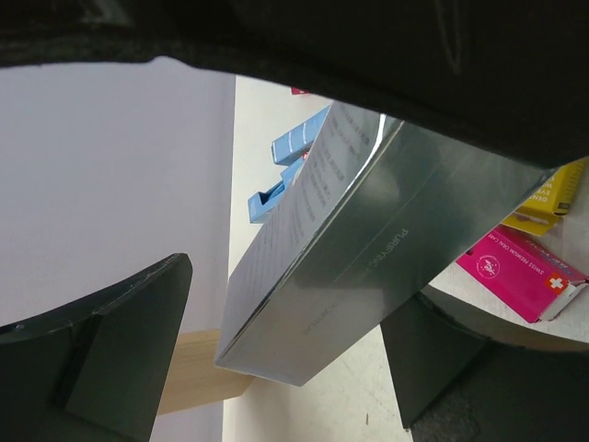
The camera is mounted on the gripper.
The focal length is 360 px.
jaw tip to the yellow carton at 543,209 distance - 18.0 centimeters.
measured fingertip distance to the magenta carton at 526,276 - 17.1 centimeters.
